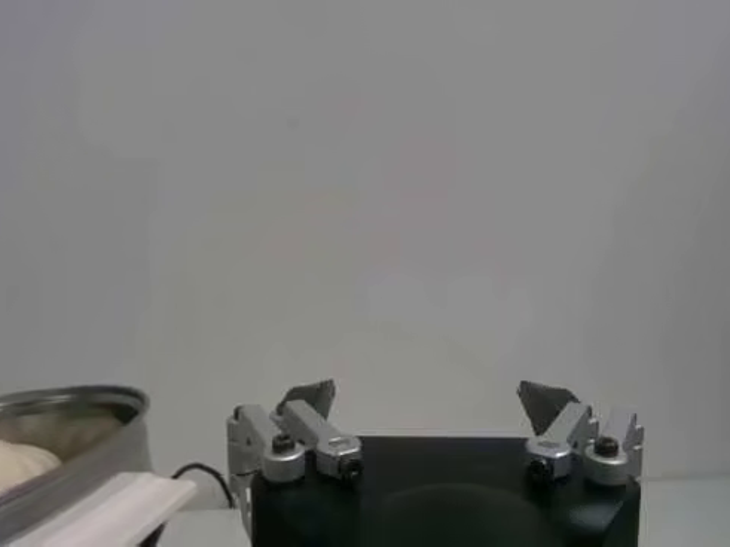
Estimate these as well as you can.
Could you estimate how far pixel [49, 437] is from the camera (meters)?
0.393 metres.
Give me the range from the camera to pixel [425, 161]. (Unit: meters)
0.556 metres.
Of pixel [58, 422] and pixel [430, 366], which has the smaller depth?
Pixel [58, 422].
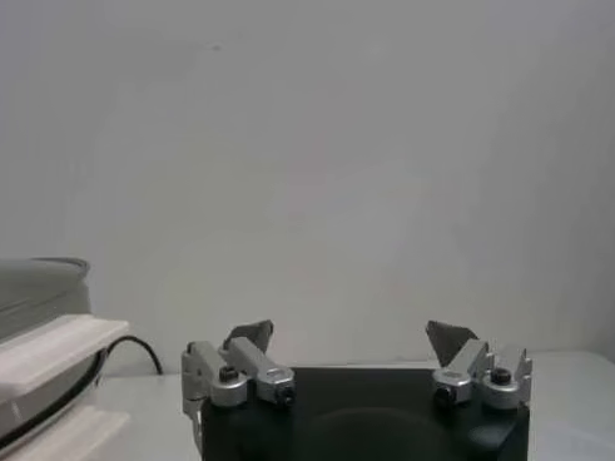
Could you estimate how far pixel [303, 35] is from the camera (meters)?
0.551 metres.
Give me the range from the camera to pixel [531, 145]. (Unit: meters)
0.532 metres.
